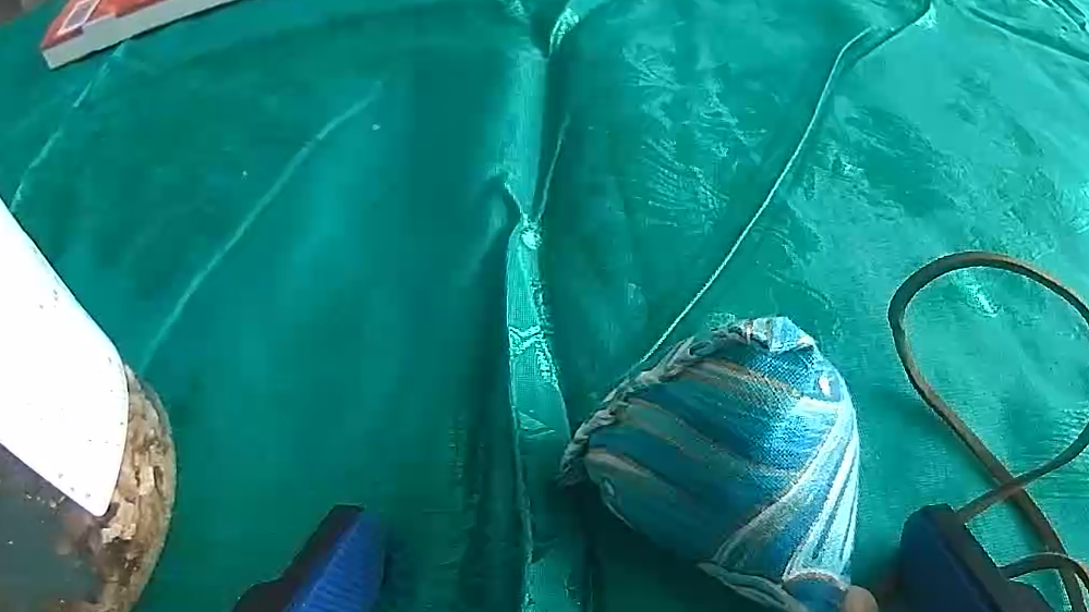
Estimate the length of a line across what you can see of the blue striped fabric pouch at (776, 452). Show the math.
Physical size ~ 3.7 cm
Opposite edges: (699, 569), (834, 366)
Size in pixels = sqrt((834 - 699)**2 + (569 - 366)**2) = 244 px
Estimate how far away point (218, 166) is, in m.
0.185
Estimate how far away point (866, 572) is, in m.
0.108
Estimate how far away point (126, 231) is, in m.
0.171
